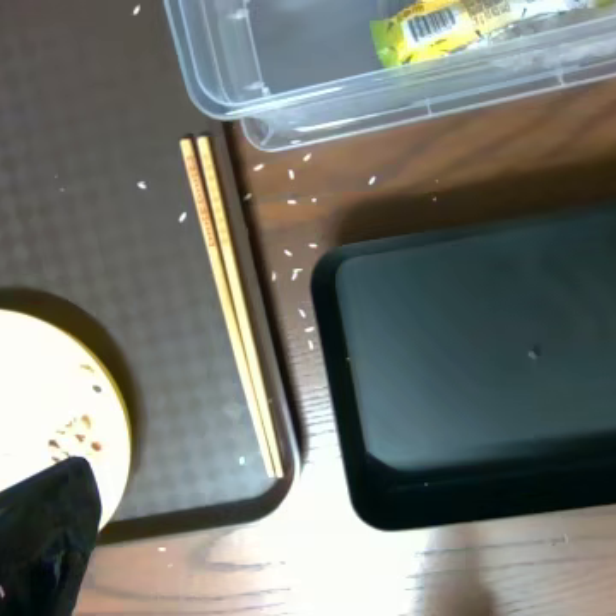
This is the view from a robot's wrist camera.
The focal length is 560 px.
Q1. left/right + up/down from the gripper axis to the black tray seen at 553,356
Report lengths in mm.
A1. 124mm to the right, then 113mm down

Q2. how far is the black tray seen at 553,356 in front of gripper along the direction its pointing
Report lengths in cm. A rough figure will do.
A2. 25cm

